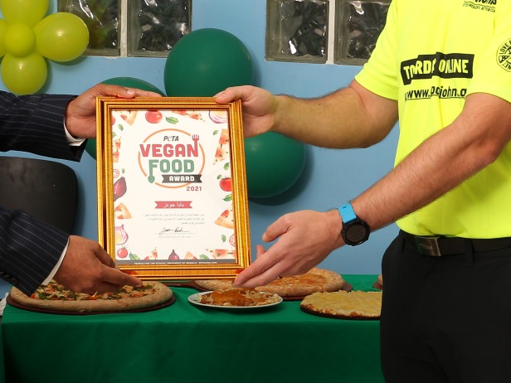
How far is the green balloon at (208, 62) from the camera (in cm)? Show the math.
Endpoints: (164, 67), (254, 67)
Real size ≈ 31.3 cm
Apparent size = 254 - 164 = 90 px
Focal length ≈ 1080 px
Distance from the camera = focal length · real size / apparent size = 1080 · 31.3 / 90 = 375.6 cm
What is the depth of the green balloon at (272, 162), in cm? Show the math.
Endpoints: (273, 132), (273, 198)
Real size ≈ 23.3 cm
Apparent size = 198 - 132 = 66 px
Distance from the camera = focal length · real size / apparent size = 1080 · 23.3 / 66 = 381.3 cm
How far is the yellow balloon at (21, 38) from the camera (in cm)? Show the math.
Endpoints: (19, 23), (19, 57)
Real size ≈ 12.8 cm
Apparent size = 57 - 23 = 34 px
Distance from the camera = focal length · real size / apparent size = 1080 · 12.8 / 34 = 406.6 cm
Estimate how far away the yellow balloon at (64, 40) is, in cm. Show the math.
Endpoints: (35, 37), (89, 37)
Real size ≈ 20.0 cm
Apparent size = 89 - 35 = 54 px
Distance from the camera = focal length · real size / apparent size = 1080 · 20.0 / 54 = 400.0 cm
